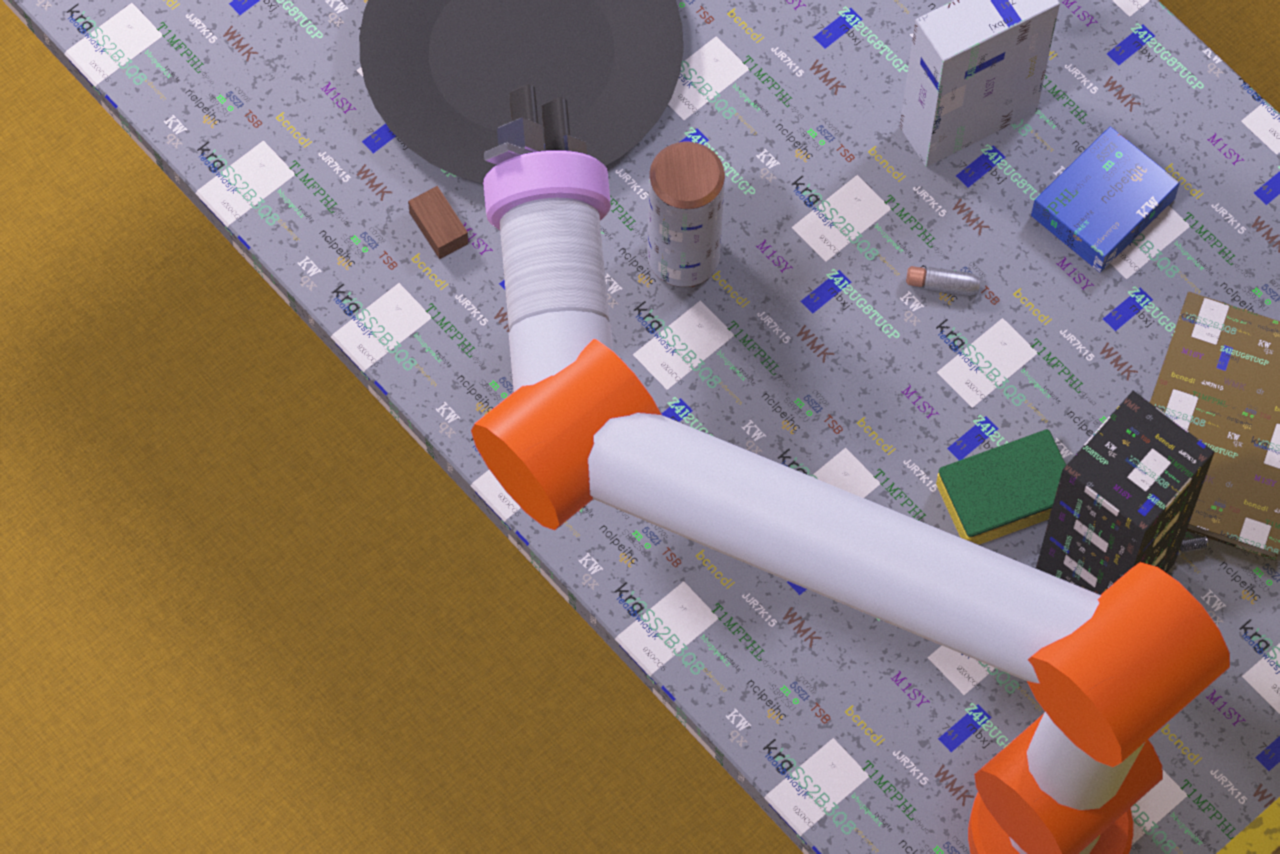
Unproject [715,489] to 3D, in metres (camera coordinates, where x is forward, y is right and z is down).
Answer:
(2.429, 0.046, 0.038)

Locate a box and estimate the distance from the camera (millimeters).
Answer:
(1105,199), 2892 millimeters

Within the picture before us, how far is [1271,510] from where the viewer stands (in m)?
2.809

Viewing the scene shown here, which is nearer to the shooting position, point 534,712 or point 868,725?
point 868,725

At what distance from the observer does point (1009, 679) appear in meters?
2.770

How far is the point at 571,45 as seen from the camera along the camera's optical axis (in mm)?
2966

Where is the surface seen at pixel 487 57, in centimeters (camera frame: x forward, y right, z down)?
(296.1, -11.4, -27.6)

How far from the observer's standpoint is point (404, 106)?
2933mm

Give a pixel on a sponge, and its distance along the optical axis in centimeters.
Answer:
(1002, 487), 279.9 centimeters

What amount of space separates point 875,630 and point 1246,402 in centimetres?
31.9

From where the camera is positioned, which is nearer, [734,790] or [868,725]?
[868,725]

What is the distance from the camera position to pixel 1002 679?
2770 millimetres

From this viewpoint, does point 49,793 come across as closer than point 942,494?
No

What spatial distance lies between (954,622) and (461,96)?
74.4cm

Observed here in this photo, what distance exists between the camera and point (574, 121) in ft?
9.643

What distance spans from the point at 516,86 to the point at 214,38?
0.757 feet

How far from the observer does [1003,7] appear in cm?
280.1

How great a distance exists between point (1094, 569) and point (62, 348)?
1.213m

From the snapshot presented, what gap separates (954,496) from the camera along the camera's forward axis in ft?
9.173
